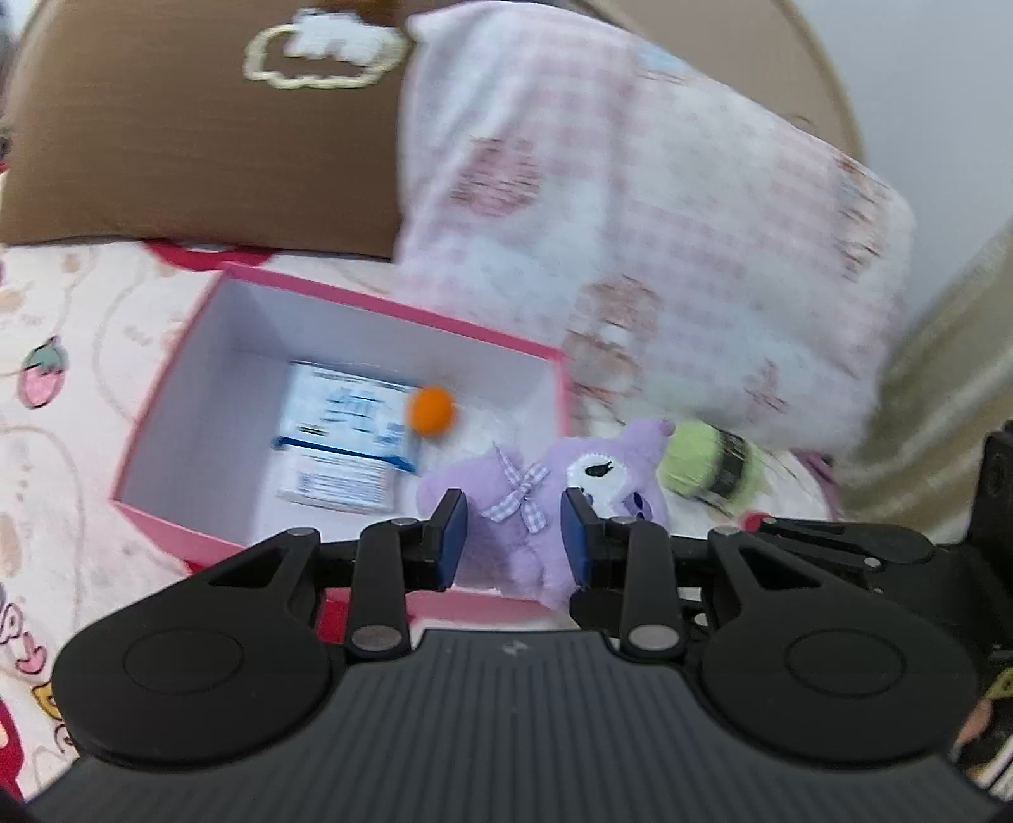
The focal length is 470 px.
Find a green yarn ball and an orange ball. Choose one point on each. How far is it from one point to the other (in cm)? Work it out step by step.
Green yarn ball: at (706, 467), depth ≈ 43.4 cm
Orange ball: at (432, 410), depth ≈ 37.9 cm
Gap in the image plane ≈ 26.3 cm
Depth gap = 43.4 - 37.9 = 5.5 cm
Straight-line distance = sqrt(gap in the image plane^2 + depth gap^2) = sqrt(26.3^2 + 5.5^2) = 26.9 cm
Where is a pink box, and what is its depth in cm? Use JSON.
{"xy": [189, 354], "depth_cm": 27.9}
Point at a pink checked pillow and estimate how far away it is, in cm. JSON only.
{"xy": [633, 209], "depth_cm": 40.3}
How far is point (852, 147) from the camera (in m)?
0.428
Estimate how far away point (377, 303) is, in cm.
34.4
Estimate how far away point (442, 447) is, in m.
0.391
